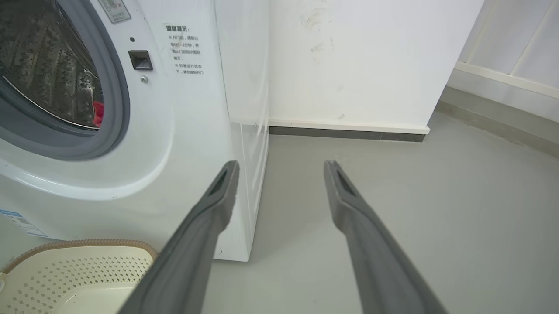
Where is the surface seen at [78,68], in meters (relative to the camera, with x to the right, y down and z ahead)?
(-0.526, -0.228, 0.550)

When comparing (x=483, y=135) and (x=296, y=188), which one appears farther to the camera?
(x=483, y=135)

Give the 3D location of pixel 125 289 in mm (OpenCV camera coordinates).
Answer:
(-343, 307, 470)

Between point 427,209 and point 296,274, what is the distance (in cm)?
45.8

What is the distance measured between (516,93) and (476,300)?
128.4 centimetres

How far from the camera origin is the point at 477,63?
112.4 cm

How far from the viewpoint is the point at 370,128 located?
913mm

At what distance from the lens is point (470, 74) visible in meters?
1.178

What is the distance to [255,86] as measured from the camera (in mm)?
459

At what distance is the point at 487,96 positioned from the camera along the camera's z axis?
1.185 metres

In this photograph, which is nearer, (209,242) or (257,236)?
(209,242)

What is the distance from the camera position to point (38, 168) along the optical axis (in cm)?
38.6

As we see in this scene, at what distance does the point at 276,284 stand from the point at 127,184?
383 mm

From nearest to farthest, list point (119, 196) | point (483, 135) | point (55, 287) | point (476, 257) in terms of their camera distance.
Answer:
point (119, 196) < point (55, 287) < point (476, 257) < point (483, 135)

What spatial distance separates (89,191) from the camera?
0.401m

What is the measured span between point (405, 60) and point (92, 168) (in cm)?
94.2

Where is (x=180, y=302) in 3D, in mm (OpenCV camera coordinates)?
(-25, 39, 55)

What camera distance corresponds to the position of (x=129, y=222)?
17.22 inches

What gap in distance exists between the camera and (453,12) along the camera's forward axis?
25.92 inches

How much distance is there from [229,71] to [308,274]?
1.593 feet

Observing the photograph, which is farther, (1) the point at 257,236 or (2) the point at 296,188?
(2) the point at 296,188

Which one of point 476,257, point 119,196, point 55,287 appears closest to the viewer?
point 119,196

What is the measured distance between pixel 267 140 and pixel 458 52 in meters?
0.742
